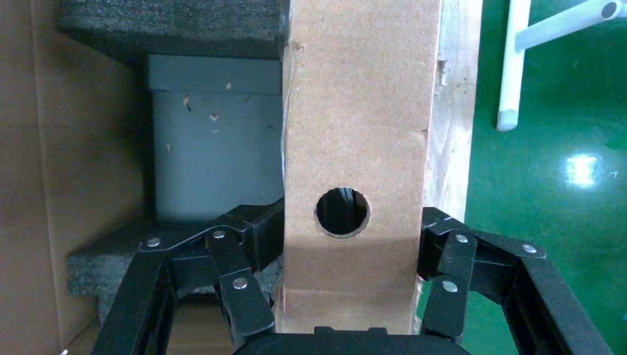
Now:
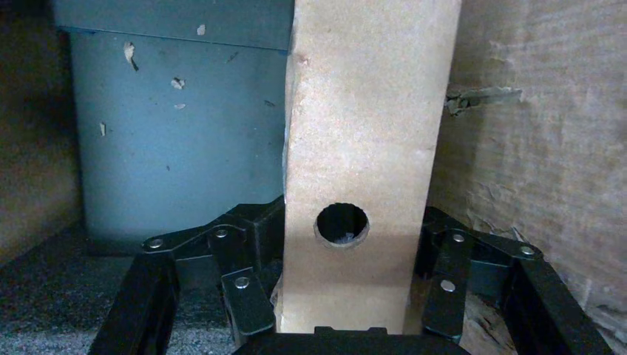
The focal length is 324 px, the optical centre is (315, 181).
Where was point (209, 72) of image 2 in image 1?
[233, 109]
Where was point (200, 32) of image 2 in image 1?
[228, 87]
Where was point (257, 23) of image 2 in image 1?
[261, 79]
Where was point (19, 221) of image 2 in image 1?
[119, 205]
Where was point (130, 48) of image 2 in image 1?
[186, 98]
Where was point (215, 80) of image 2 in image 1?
[237, 114]
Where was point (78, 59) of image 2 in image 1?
[156, 106]
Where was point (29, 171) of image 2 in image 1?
[125, 174]
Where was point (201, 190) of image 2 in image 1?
[228, 184]
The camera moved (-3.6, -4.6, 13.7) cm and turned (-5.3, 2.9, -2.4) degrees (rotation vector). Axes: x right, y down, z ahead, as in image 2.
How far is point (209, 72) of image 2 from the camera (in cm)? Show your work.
Same point in image 1: (233, 109)
Lens distortion: small
Corrected for the turn = (233, 109) rotated by (5.3, -2.9, 2.4) degrees = (217, 72)
Disparity in x = 217 - 209 = 8 px, too small to triangulate
Depth by eye ~ 23.9 cm
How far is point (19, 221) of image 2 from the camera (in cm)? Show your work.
Same point in image 1: (119, 205)
Lens distortion: small
Corrected for the turn = (119, 205) rotated by (5.3, -2.9, 2.4) degrees = (96, 166)
Disparity in x = 96 - 19 = 77 px
Pixels from centre = 96 - 315 = -219 px
Depth = (focal length * move right - pixels from centre * move ahead) / disparity = (324 * (-3.6) - (-219) * 13.7) / 77 = (-1166.4 - (-3000.3)) / 77 = 1833.9 / 77 = 23.8 cm
